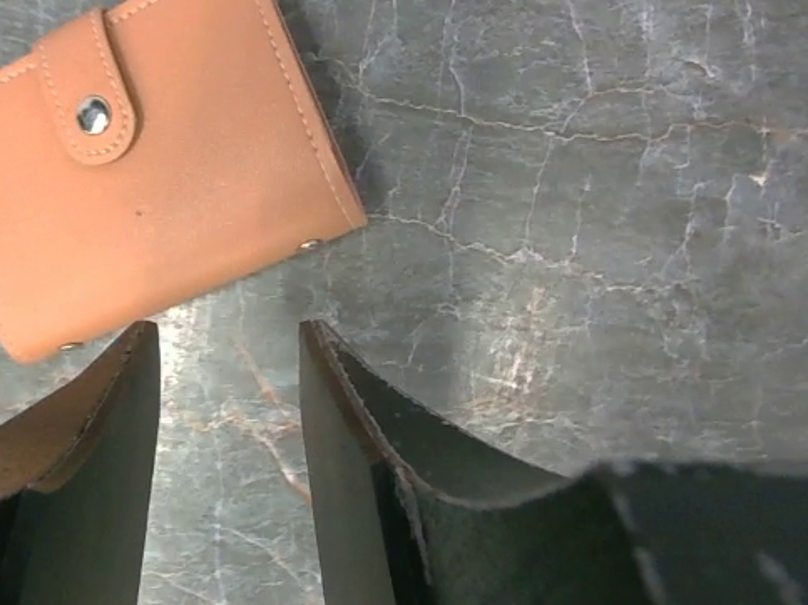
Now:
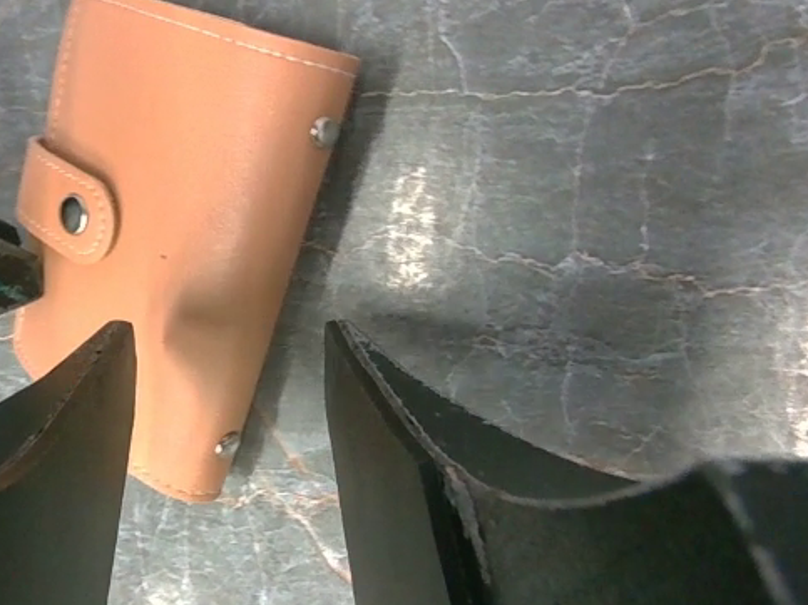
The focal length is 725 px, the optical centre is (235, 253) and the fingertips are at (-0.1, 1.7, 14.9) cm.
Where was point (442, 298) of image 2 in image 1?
[418, 270]
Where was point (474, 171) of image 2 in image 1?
[459, 176]
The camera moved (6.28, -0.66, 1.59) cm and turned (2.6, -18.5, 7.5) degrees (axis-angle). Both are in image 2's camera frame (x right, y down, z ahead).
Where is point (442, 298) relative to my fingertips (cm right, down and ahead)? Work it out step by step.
In image 1: (418, 270)
Lens distortion: small
With the camera's turn undone = (418, 270) rotated by (-2.6, 18.5, -7.5) degrees = (703, 264)
Disparity in x = 703 − 442 = 261 px
Pixels from centre = 703 − 235 = 468 px
Depth = (focal length × move right − pixels from centre × move ahead) ÷ disparity = (725 × 6.28 − 468 × 1.59) ÷ 261 = (4553 − 744.12) ÷ 261 = 3808.88 ÷ 261 = 14.6 cm
Right of the camera = (x − centre x) × depth ÷ focal length = (442 − 235) × 14.6 ÷ 725 = 4.2 cm
Down from the camera = (y − centre y) × depth ÷ focal length = (298 − 253) × 14.6 ÷ 725 = 0.9 cm
Offset = (right, down, depth) − fingertips = (4.2, 0.9, 14.6) − (-0.1, 1.7, 14.9) = (4.3, -0.8, -0.3) cm
Between the fingers? maybe
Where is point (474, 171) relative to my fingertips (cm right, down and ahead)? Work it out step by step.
In image 1: (459, 176)
Lens distortion: small
With the camera's turn undone = (459, 176) rotated by (-2.6, 18.5, -7.5) degrees = (740, 149)
Disparity in x = 740 − 474 = 266 px
Pixels from centre = 740 − 235 = 505 px
Depth = (focal length × move right − pixels from centre × move ahead) ÷ disparity = (725 × 6.28 − 505 × 1.59) ÷ 266 = (4553 − 802.95) ÷ 266 = 3750.05 ÷ 266 = 14.1 cm
Right of the camera = (x − centre x) × depth ÷ focal length = (474 − 235) × 14.1 ÷ 725 = 4.6 cm
Down from the camera = (y − centre y) × depth ÷ focal length = (171 − 253) × 14.1 ÷ 725 = -1.6 cm
Offset = (right, down, depth) − fingertips = (4.6, -1.6, 14.1) − (-0.1, 1.7, 14.9) = (4.7, -3.3, -0.8) cm
Between the fingers? no
